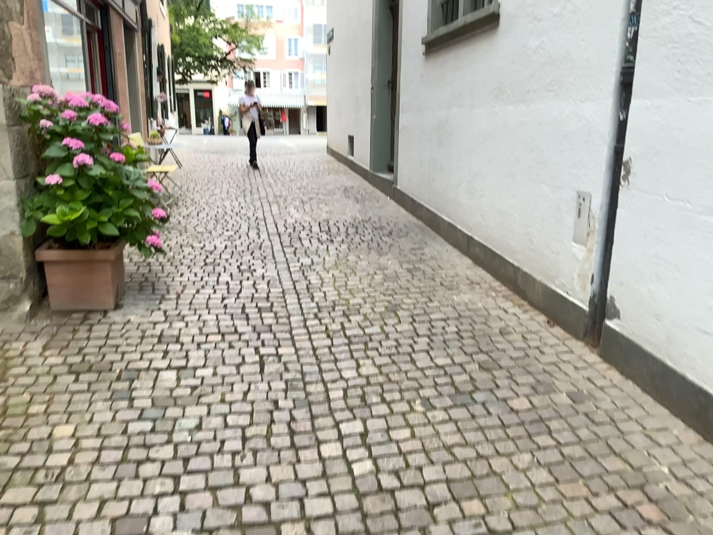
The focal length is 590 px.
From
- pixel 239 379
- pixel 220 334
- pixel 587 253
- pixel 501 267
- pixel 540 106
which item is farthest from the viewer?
pixel 501 267

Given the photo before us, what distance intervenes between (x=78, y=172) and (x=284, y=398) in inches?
71.2

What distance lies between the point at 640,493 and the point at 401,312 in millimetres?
1917

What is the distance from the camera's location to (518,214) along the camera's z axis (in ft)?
13.3

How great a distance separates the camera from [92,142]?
3.71 metres

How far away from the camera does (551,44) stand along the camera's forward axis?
3.51 metres

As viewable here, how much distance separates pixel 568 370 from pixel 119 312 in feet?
8.71

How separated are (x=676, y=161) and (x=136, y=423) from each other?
8.35ft

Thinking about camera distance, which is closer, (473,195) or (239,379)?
(239,379)

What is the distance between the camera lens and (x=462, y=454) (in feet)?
7.64

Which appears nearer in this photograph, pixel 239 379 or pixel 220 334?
pixel 239 379

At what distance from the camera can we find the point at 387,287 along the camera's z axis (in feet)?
14.0

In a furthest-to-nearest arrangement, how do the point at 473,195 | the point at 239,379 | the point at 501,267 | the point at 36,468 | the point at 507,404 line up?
the point at 473,195, the point at 501,267, the point at 239,379, the point at 507,404, the point at 36,468

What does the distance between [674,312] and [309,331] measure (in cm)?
192

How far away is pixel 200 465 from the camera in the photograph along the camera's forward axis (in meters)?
2.26

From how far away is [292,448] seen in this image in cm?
239

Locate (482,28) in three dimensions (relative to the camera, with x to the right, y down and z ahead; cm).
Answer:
(101, -184, 454)

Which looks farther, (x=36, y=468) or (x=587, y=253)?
(x=587, y=253)

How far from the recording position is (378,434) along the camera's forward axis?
248cm

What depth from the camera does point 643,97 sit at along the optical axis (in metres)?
2.74

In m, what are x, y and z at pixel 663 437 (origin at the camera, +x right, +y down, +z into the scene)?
(1.26, 0.68, 2.38)

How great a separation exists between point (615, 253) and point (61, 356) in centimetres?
290

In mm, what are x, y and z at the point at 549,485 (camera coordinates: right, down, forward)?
(717, 786, 2139)
